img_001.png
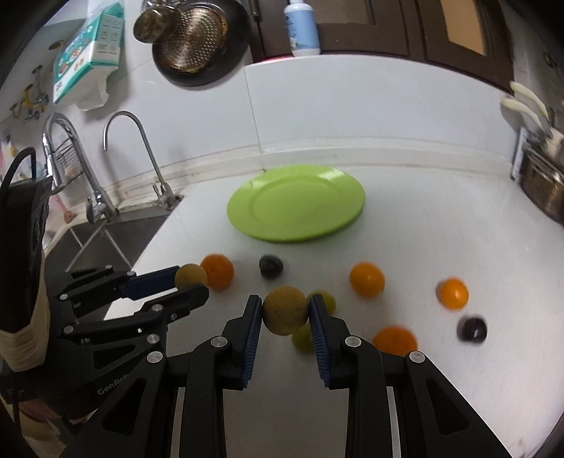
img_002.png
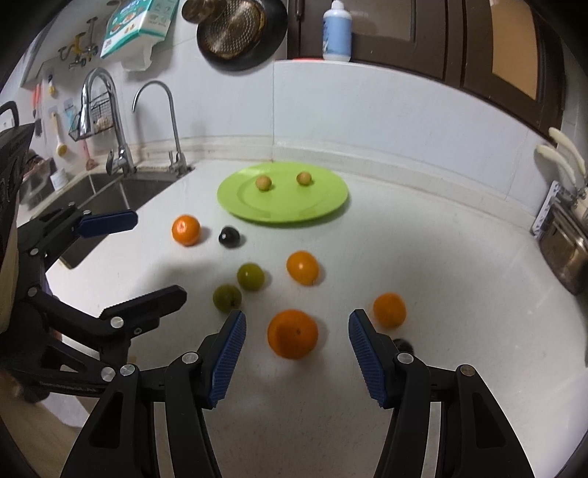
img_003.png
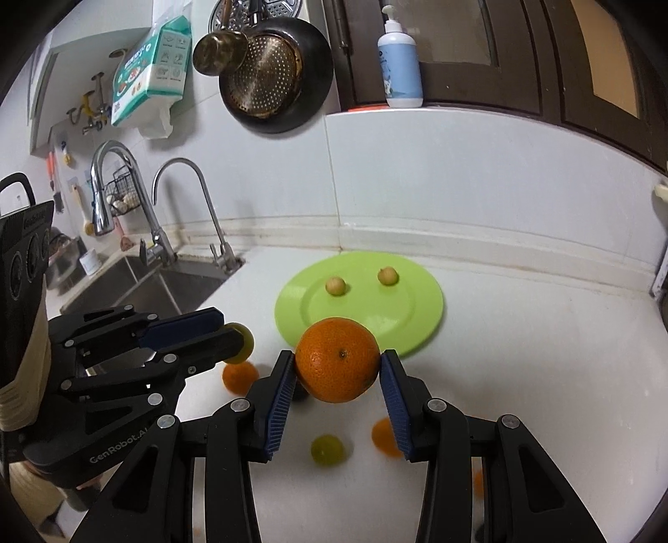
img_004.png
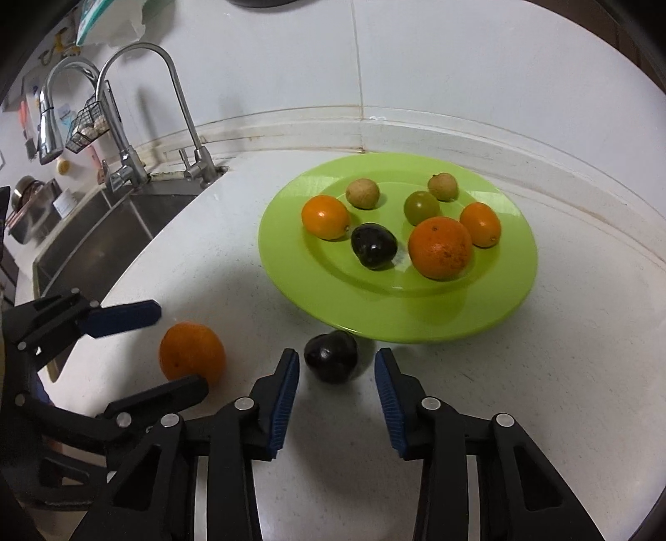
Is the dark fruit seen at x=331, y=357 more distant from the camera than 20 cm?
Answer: no
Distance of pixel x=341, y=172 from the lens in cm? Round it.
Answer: 24
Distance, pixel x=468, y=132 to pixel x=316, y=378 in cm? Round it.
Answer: 30
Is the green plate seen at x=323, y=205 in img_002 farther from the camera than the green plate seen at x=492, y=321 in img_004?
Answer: yes
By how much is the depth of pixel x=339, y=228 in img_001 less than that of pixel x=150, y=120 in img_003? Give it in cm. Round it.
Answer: 8
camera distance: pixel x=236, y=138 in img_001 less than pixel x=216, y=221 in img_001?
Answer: no
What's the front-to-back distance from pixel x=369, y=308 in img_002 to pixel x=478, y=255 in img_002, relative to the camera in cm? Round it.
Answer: 6
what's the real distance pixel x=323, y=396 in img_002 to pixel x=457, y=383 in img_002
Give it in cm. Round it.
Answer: 12
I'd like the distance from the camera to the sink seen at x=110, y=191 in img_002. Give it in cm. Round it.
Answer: 52
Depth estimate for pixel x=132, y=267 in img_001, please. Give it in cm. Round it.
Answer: 31
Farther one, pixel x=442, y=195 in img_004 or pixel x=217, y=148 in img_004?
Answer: pixel x=217, y=148 in img_004
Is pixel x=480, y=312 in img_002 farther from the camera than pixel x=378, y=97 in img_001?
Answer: no
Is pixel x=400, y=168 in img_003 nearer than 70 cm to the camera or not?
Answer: yes
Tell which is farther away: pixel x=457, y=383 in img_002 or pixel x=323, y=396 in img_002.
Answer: pixel x=323, y=396 in img_002
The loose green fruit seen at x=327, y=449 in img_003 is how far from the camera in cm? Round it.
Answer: 18
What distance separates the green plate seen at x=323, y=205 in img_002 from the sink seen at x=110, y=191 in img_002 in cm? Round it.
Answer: 67
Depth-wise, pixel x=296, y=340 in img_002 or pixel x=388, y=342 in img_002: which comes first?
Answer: pixel x=388, y=342 in img_002
